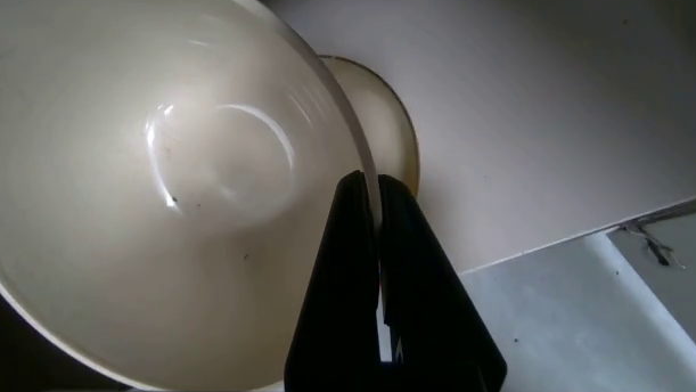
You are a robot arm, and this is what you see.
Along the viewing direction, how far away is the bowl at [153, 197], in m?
0.178 m
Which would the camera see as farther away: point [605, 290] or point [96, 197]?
point [605, 290]
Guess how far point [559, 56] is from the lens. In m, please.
0.202 m
